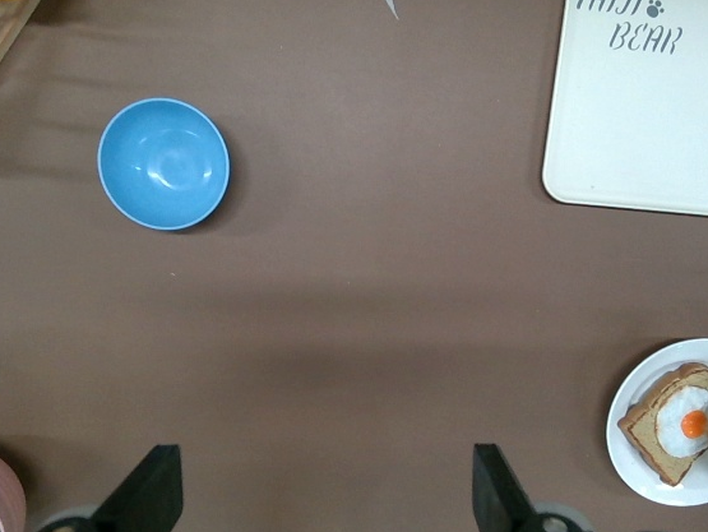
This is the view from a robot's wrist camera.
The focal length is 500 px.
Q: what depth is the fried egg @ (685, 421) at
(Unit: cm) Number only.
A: 60.0
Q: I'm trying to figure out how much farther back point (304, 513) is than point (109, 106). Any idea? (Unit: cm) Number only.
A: 8.4
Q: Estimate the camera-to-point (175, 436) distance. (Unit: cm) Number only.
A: 61.5
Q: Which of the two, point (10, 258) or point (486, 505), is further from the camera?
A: point (10, 258)
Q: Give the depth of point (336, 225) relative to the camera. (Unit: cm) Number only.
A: 58.2
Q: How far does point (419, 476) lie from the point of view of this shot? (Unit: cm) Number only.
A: 63.4
